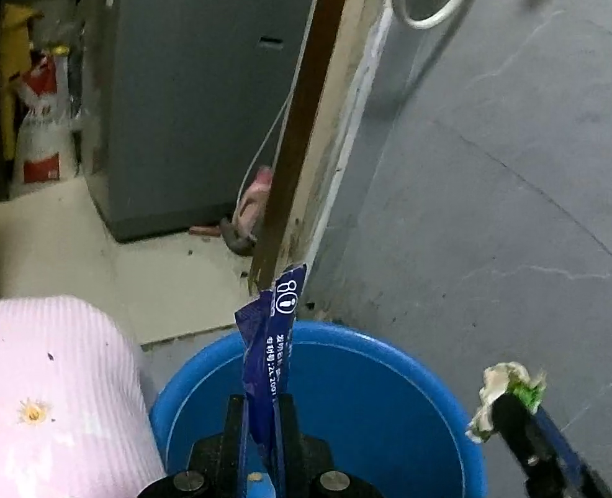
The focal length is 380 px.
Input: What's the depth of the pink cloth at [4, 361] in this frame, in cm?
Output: 13.8 cm
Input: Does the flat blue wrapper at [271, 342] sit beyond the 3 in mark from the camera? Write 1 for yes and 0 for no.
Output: 1
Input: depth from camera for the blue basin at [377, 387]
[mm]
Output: 351 mm
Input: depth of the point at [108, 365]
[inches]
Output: 6.7 in
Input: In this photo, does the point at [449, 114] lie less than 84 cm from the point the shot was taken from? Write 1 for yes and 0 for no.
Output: 1
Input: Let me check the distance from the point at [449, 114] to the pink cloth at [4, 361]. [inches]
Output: 27.5 in
